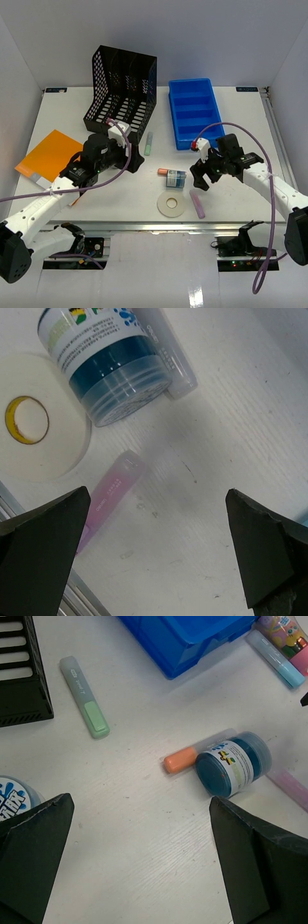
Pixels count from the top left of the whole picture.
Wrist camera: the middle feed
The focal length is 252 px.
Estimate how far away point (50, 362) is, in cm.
20.6
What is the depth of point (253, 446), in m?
0.206
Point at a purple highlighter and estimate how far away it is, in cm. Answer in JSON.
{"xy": [110, 491], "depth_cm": 22.6}
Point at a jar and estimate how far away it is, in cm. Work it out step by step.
Location: (106, 366)
Opposite edges: (65, 376), (141, 327)
Apparent size = sqrt((141 - 65)^2 + (376 - 327)^2) = 90 px
Actual size: about 5.7 cm
Distance = focal length * actual size / apparent size = 252 * 5.7 / 90 = 16.0 cm
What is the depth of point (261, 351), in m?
0.191
